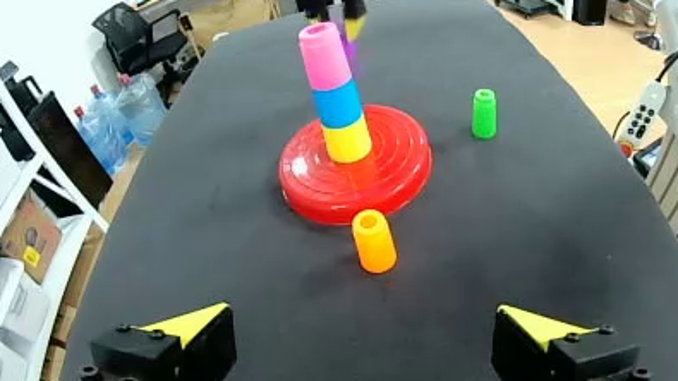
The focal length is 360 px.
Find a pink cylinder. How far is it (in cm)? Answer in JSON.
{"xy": [320, 42], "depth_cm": 29.5}
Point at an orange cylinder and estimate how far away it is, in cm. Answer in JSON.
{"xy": [373, 239], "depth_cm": 28.6}
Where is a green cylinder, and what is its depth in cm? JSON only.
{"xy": [484, 120], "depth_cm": 38.9}
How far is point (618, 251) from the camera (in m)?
0.266
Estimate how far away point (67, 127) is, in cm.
151.8
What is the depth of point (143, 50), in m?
2.301
